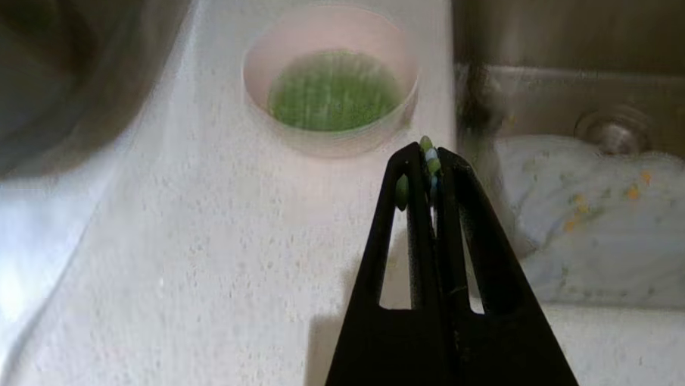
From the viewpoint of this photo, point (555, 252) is 51.5 centimetres away.
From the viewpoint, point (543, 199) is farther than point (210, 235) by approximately 22.3 centimetres.
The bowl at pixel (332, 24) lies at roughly 37.4 centimetres from the camera.
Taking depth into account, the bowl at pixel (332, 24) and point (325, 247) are 17.3 centimetres apart.
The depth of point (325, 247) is 31.7 centimetres.
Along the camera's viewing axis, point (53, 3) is 26.7 centimetres out.
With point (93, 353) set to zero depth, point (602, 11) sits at 26.4 centimetres.
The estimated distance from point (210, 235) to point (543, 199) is 38.9 centimetres.
